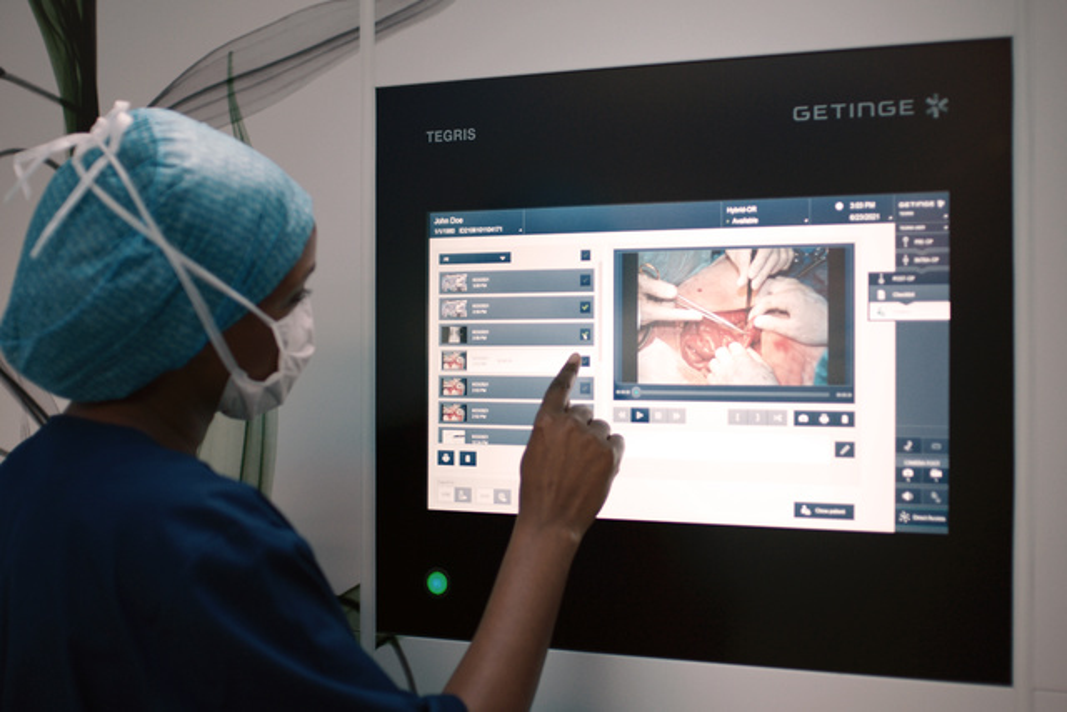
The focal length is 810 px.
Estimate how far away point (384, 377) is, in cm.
89.2
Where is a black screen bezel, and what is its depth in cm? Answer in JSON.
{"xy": [721, 164], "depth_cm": 81.1}
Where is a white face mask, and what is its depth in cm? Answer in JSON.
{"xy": [282, 379], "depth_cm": 67.8}
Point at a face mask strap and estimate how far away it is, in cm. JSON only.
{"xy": [129, 219], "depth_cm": 55.6}
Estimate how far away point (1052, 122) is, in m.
0.753
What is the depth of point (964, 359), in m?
0.759
